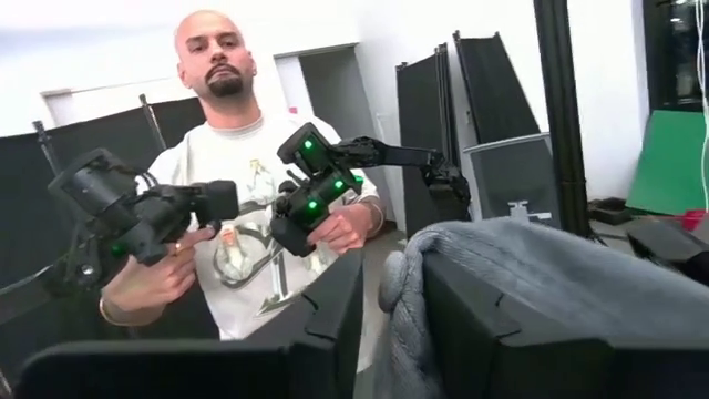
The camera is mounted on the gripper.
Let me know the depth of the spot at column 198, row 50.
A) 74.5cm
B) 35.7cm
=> A) 74.5cm
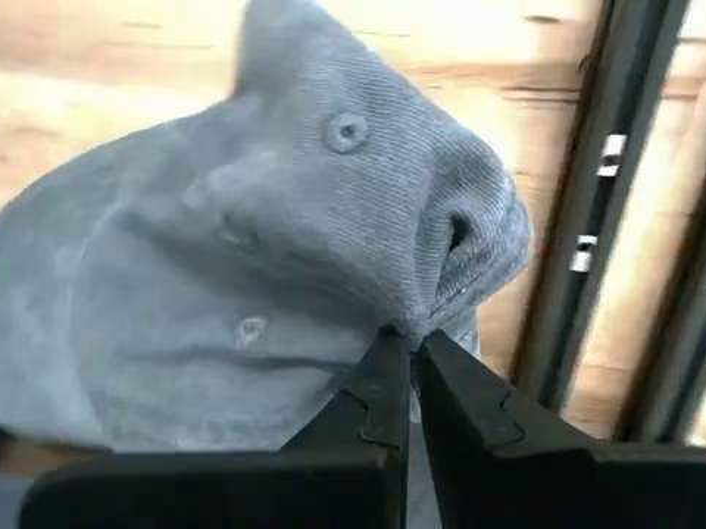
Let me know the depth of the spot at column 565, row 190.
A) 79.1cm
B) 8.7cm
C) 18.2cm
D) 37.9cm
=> C) 18.2cm
